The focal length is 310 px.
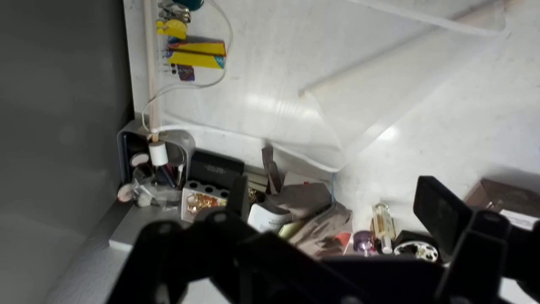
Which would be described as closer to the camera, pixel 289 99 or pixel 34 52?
pixel 34 52

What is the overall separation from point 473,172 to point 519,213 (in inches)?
3.96

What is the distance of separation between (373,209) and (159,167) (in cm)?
48.1

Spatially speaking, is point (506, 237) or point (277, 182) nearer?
point (506, 237)

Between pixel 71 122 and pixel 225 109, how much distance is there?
0.256 meters

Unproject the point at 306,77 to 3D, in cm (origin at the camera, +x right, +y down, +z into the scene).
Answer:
(6.0, -13.1, 53.9)

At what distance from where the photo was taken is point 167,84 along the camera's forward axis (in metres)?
0.574

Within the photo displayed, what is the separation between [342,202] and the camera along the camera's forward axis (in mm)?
703

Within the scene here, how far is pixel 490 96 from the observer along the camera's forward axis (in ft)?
1.685

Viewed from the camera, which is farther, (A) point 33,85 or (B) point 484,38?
(B) point 484,38

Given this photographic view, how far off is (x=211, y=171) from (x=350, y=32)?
380 millimetres

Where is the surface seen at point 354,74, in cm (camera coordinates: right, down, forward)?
(13.9, -13.3, 52.3)

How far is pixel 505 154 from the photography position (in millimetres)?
575

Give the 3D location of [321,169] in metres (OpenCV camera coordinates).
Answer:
(0.102, 0.036, 0.645)

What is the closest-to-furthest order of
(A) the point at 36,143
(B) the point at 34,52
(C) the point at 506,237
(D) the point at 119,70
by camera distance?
1. (C) the point at 506,237
2. (B) the point at 34,52
3. (A) the point at 36,143
4. (D) the point at 119,70

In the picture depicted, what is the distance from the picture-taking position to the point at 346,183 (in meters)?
0.669

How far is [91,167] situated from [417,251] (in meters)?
0.726

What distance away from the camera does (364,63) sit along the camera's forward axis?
51.0 centimetres

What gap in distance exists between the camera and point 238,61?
0.539 metres

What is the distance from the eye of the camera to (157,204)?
73.4cm

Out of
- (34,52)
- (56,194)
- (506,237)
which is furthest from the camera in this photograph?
(56,194)

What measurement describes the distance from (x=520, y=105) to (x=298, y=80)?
1.219 feet

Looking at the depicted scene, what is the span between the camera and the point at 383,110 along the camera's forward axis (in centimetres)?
55.5
